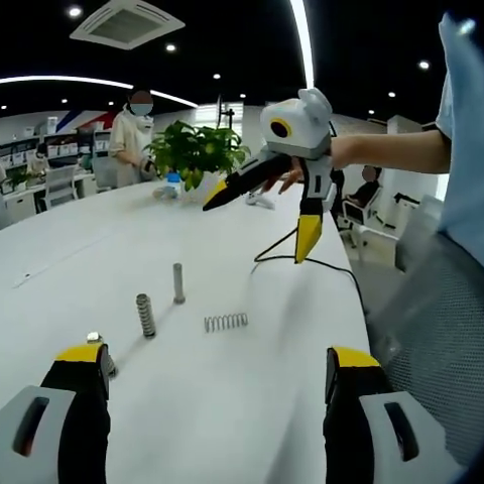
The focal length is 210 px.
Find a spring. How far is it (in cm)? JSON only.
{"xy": [214, 323], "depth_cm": 25.5}
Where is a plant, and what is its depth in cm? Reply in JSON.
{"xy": [188, 150], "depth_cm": 68.0}
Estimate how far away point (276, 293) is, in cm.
31.5
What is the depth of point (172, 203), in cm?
82.4
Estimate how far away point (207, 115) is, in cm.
495.9
